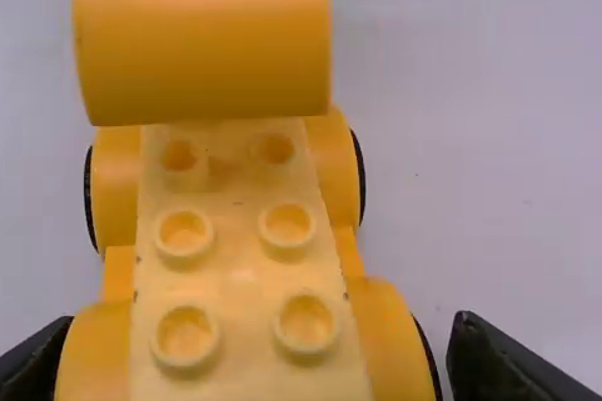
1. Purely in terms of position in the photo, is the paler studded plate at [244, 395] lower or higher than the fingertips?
lower
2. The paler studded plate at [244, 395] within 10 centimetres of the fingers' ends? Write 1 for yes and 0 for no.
1
